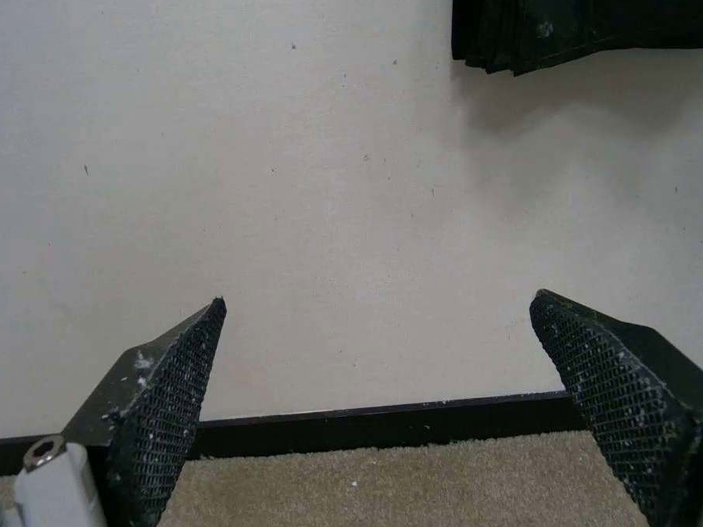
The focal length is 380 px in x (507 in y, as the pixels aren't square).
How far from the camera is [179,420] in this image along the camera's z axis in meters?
0.097

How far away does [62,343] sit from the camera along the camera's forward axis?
532 mm

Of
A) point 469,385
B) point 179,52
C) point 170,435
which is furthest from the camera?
point 469,385

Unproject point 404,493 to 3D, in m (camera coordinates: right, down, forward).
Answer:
(0.074, 0.238, 0.518)

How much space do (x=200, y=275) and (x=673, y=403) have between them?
49.2 cm

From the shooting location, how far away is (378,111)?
42.3 cm

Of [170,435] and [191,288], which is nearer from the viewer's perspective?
[170,435]

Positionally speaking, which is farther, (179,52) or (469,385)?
(469,385)

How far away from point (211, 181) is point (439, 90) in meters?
0.272

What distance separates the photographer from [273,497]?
1.753 ft

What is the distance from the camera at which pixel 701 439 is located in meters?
0.071

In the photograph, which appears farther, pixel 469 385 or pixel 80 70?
pixel 469 385

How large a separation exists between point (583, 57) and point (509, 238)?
6.40 inches

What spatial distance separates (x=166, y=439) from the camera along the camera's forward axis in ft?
0.296

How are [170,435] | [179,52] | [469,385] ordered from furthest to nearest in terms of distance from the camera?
1. [469,385]
2. [179,52]
3. [170,435]

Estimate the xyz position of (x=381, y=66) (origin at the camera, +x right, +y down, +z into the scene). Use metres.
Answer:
(0.032, -0.156, 0.408)

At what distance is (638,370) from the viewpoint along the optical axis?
0.084m

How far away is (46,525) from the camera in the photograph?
0.065 metres

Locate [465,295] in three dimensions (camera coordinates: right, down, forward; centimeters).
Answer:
(14.9, 3.2, 49.7)

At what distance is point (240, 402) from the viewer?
0.560 metres

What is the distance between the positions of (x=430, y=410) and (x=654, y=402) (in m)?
0.496

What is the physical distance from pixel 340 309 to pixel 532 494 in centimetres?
31.3

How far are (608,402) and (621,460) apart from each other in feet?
0.033
